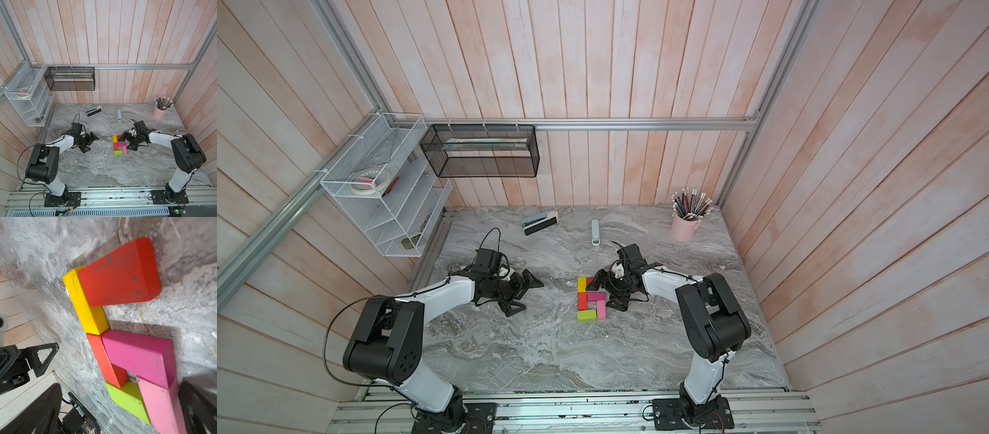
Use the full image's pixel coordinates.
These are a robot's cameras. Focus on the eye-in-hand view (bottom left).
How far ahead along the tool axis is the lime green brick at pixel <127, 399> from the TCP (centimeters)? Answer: Approx. 2.6 centimeters.
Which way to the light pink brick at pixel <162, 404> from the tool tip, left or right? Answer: Right.
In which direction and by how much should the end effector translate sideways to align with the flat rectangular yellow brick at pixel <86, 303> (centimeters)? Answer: Left: 3.2 centimeters.
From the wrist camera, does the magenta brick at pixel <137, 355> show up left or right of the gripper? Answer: Right.
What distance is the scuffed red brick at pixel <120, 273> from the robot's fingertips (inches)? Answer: Approx. 3.0 inches.
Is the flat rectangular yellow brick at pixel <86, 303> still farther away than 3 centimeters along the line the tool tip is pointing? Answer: Yes.
